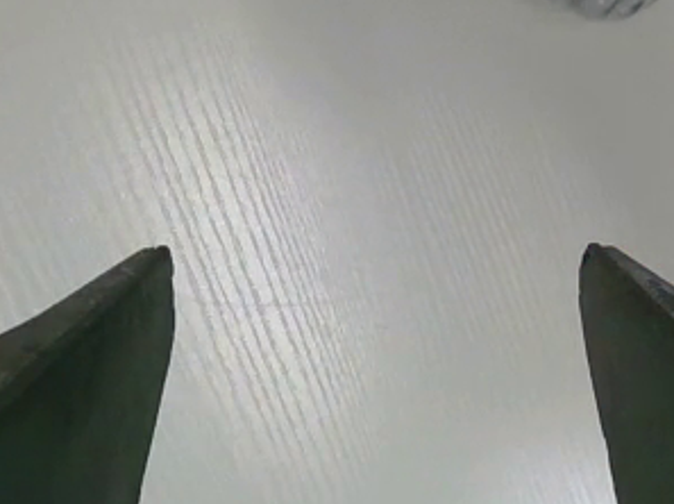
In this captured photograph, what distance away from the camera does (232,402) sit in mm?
309

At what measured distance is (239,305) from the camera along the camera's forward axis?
12.12 inches

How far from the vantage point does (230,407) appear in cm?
30.9

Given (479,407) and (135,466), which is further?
(479,407)

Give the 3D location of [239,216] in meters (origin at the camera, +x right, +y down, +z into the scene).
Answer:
(-0.033, -0.012, 0.305)

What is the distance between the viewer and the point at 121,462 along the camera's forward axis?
0.126 meters

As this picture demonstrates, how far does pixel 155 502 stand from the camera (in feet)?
0.976

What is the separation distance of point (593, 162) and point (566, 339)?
0.080 meters

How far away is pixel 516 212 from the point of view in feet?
1.219

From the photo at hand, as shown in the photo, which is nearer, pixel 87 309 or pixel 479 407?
pixel 87 309

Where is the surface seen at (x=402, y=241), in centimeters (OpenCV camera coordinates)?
(2.6, -0.4, 34.2)

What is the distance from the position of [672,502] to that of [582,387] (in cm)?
30.2

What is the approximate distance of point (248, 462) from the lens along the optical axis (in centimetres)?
31.4

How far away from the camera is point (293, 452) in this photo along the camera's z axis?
0.323m

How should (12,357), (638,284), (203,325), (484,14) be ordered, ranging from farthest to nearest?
(484,14) > (203,325) > (638,284) > (12,357)

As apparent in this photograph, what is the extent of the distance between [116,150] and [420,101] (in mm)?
121

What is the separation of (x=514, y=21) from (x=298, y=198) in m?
0.127

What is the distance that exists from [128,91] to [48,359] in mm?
195

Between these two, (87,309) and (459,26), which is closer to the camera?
(87,309)

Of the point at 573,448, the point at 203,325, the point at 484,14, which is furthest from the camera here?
the point at 573,448

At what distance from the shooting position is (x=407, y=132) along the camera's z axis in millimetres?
339

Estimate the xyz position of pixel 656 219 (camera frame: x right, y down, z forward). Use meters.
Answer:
(0.155, -0.016, 0.421)

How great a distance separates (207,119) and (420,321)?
11.7cm
